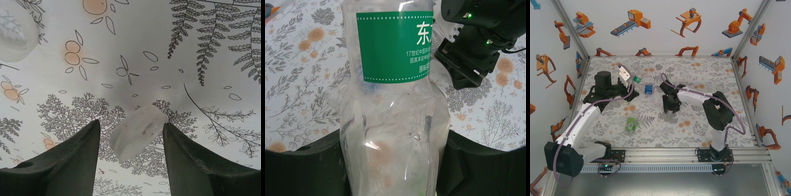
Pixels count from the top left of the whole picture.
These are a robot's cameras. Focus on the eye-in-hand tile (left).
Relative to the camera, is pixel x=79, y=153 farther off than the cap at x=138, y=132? No
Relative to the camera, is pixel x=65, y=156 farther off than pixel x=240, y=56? No
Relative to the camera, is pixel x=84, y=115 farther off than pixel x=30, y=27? Yes
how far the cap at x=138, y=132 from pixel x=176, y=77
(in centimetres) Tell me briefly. The Euclidean distance from the cap at x=138, y=132 to pixel x=176, y=77 measures 4.6cm.
